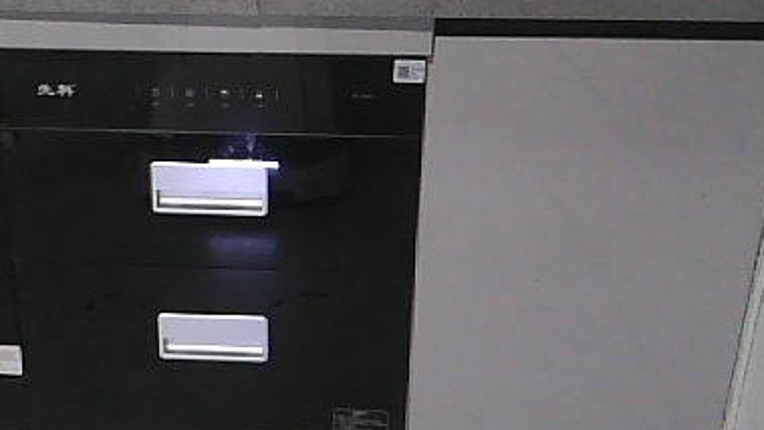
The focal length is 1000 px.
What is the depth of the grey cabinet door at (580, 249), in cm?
136.2
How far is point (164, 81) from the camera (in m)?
1.330
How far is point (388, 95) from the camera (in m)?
1.318
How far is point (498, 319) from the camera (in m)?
1.441
